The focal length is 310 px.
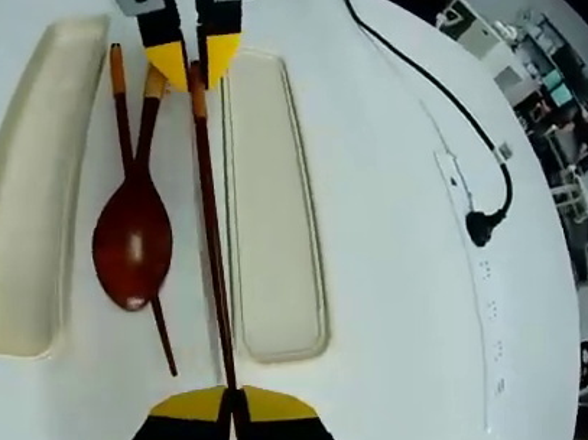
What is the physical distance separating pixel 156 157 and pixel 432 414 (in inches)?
10.36

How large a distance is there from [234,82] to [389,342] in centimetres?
21.3

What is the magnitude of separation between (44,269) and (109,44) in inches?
7.24

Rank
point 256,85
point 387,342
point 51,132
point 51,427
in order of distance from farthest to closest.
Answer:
point 256,85 → point 387,342 → point 51,132 → point 51,427

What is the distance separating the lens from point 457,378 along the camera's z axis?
7.99 inches

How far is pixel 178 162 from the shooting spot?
0.166 meters

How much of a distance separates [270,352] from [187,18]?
285 mm

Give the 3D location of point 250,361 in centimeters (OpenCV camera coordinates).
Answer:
(-2.0, 7.2, 14.2)

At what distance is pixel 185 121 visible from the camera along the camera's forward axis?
0.589ft

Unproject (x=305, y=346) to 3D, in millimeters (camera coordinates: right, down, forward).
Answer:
(8, 69, 157)

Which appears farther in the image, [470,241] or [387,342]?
[470,241]

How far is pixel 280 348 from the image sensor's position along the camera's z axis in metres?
0.151

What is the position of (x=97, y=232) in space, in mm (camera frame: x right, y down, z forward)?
(-92, 4, 122)

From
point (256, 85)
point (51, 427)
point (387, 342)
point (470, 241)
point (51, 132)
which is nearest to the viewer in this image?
point (51, 427)

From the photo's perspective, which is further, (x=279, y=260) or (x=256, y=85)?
(x=256, y=85)

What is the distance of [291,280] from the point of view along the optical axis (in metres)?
0.169

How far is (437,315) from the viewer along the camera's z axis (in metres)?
0.213

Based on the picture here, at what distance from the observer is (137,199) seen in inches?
5.31

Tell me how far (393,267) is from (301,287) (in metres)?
0.077

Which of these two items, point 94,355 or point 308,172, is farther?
point 308,172

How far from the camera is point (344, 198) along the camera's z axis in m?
0.210

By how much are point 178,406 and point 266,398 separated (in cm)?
2.9

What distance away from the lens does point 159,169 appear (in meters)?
0.159
